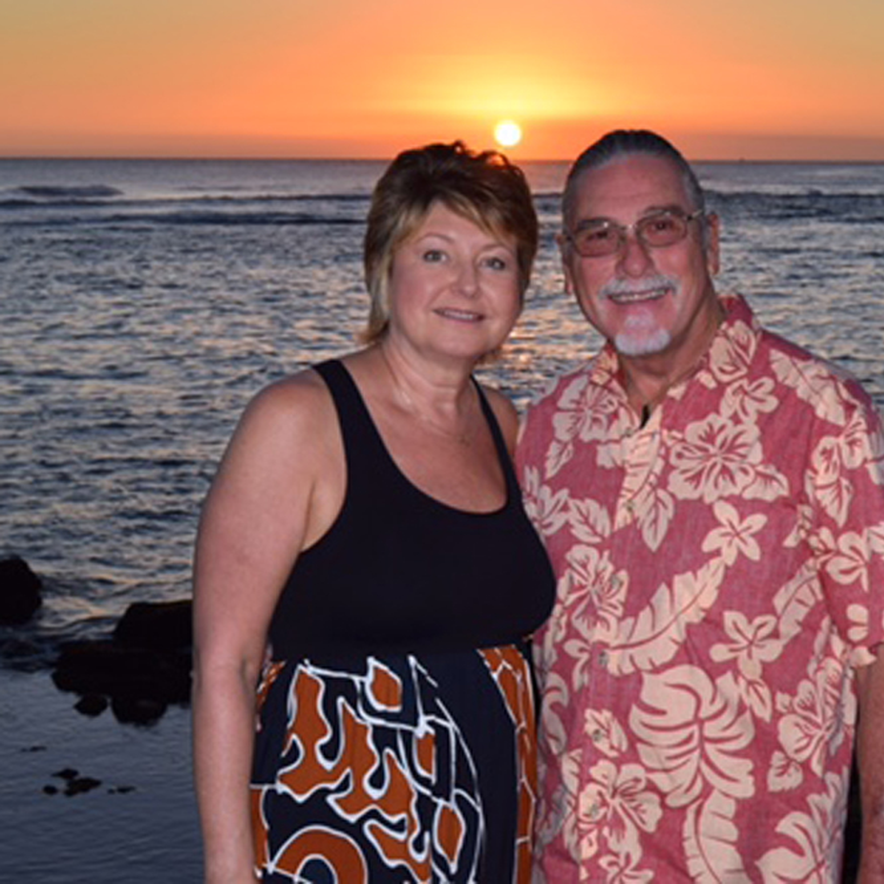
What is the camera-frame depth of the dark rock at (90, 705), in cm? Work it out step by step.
Edges: (73, 705), (108, 705)
True span parallel to the image plane ≈ 22.6 cm
Span in the image = 108 − 73 = 35 px
Focal length ≈ 1550 px
Depth = focal length × true span / span in the image = 1550 × 22.6 / 35 = 1000.9 cm
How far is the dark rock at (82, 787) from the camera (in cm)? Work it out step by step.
Edges: (63, 791), (101, 782)
True span parallel to the image plane ≈ 22.4 cm
Span in the image = √((101 − 63)² + (791 − 782)²) = 39 px
Depth = focal length × true span / span in the image = 1550 × 22.4 / 39 = 890.3 cm
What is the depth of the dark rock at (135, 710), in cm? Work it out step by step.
Edges: (111, 707), (166, 709)
True span parallel to the image plane ≈ 36.0 cm
Span in the image = √((166 − 111)² + (709 − 707)²) = 55 px
Depth = focal length × true span / span in the image = 1550 × 36.0 / 55 = 1014.5 cm
